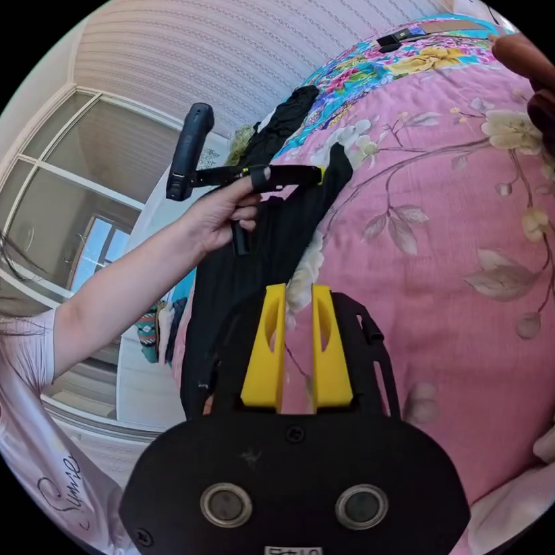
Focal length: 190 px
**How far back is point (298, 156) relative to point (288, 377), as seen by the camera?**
About 21.1 centimetres

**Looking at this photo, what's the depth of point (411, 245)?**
About 15.3 centimetres

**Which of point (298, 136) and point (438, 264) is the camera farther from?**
Point (298, 136)

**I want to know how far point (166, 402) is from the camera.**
About 142.0 centimetres

